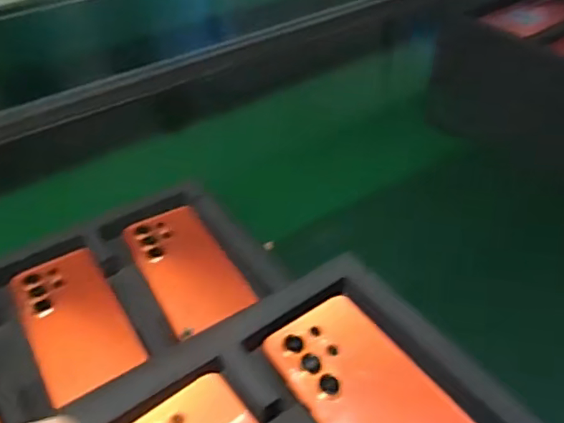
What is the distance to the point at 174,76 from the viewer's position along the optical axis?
99.1cm

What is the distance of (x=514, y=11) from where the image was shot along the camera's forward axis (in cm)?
75.7

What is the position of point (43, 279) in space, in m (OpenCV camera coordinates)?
(-0.232, 0.067, 0.525)

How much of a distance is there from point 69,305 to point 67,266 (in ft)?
0.17

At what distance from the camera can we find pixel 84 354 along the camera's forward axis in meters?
0.46

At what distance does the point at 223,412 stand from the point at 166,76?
76.0 cm

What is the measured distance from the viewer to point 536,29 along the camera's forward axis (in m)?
0.70

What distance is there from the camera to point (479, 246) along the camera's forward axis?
89.3 cm

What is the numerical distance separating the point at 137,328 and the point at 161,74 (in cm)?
62.2

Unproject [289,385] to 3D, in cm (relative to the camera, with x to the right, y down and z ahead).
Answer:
(0.5, 12.0, 37.2)

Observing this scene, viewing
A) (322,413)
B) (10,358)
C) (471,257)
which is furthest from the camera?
(471,257)

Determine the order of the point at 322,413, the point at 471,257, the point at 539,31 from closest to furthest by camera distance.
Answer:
the point at 322,413, the point at 539,31, the point at 471,257

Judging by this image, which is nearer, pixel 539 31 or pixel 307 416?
pixel 307 416

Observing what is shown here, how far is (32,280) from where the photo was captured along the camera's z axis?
0.52 meters

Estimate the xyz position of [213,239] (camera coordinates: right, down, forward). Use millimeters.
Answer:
(-72, 30, 570)

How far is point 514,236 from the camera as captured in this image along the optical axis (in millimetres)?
844

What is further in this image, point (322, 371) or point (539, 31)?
point (539, 31)

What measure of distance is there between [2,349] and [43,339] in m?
0.03

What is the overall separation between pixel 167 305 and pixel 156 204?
0.14m

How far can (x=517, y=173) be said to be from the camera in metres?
0.83

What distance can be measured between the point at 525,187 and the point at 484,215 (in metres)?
0.08

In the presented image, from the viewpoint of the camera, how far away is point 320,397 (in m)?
0.36

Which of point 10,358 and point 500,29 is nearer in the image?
point 10,358
